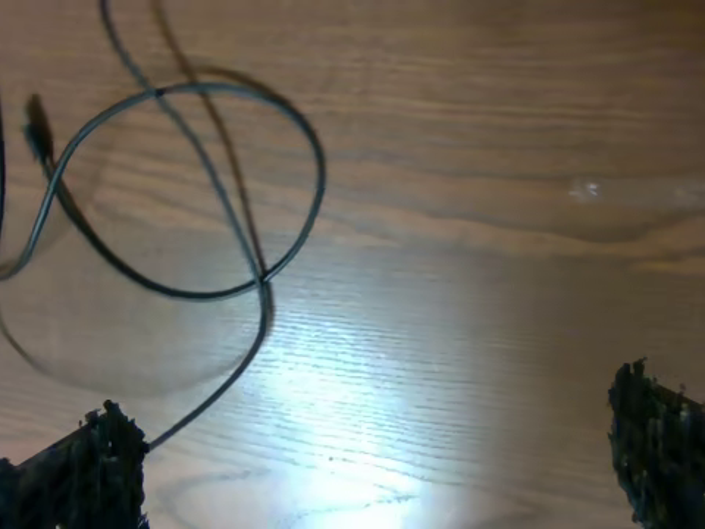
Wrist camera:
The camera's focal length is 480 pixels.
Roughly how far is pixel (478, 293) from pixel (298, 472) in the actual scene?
My estimate is 18.7 centimetres.
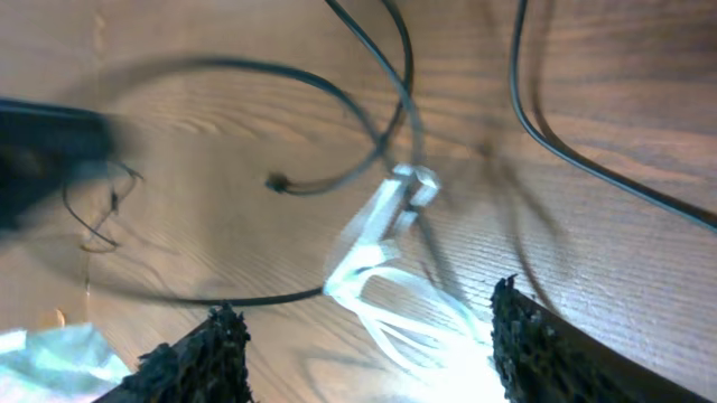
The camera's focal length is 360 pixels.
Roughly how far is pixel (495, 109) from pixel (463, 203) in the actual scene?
My estimate is 6.8 centimetres.
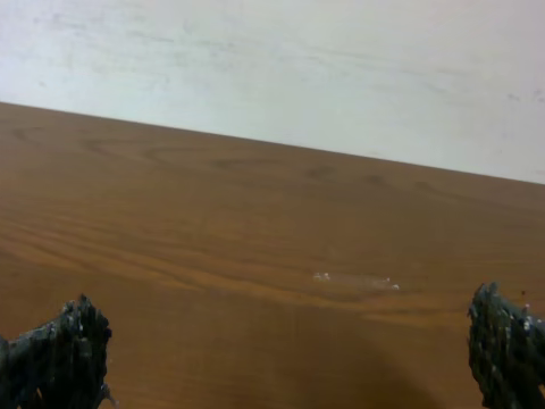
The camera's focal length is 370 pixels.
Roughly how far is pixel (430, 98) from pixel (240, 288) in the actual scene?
My estimate is 42.2 centimetres.
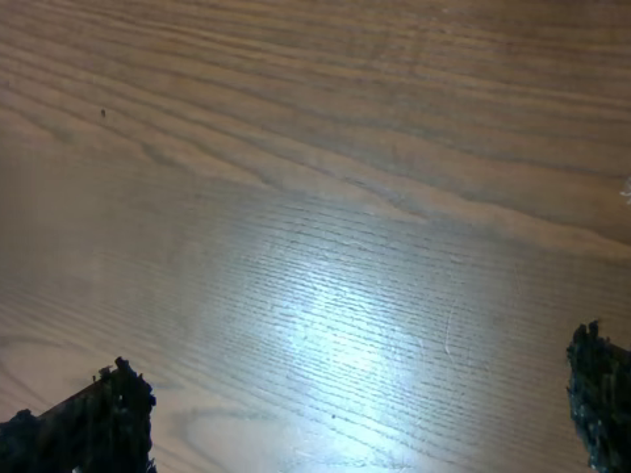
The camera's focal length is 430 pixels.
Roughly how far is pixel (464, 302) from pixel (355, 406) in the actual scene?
My estimate is 11.5 centimetres.
